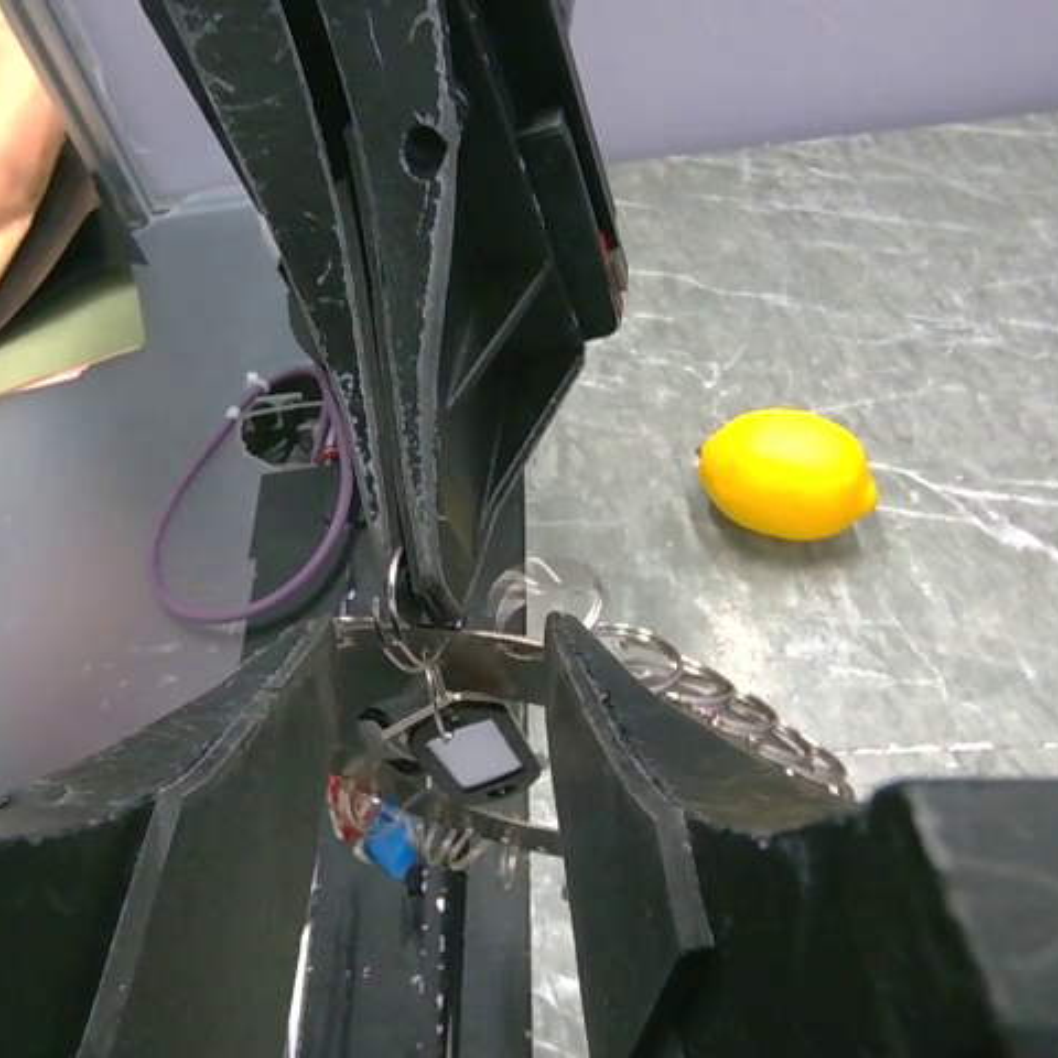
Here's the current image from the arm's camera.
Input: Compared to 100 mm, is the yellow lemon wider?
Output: No
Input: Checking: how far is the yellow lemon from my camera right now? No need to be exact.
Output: 434 mm
